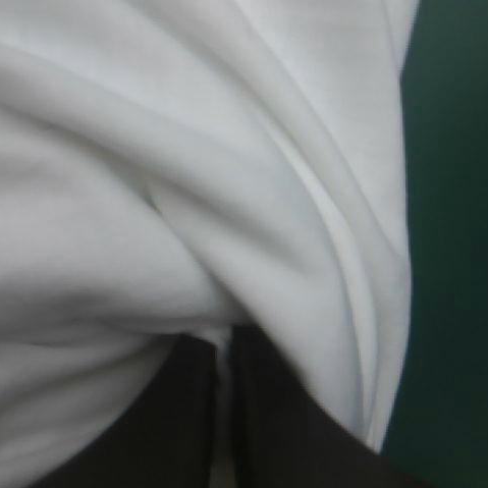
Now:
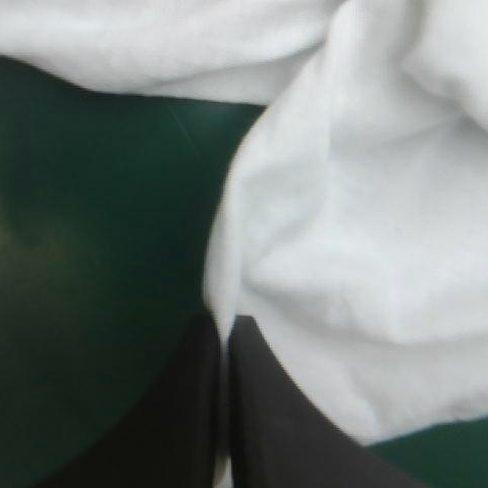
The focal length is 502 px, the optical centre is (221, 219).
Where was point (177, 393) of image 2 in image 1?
on the gripper
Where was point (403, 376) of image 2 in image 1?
out of view
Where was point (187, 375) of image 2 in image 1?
on the gripper
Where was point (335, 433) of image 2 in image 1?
on the gripper
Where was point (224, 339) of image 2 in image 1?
on the gripper
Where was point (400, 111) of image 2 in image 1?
out of view
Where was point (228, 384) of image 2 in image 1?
on the gripper
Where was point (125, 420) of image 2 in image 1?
on the gripper
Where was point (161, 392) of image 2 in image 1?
on the gripper
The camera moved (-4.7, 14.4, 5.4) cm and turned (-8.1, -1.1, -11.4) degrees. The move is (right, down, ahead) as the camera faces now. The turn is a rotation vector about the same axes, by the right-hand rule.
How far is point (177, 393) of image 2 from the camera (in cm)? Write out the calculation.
In image 1: it moves with the camera, so can't triangulate
Depth ≈ 8.2 cm
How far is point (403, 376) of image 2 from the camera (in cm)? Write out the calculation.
In image 1: out of view, so can't triangulate
Depth ≈ 16.1 cm
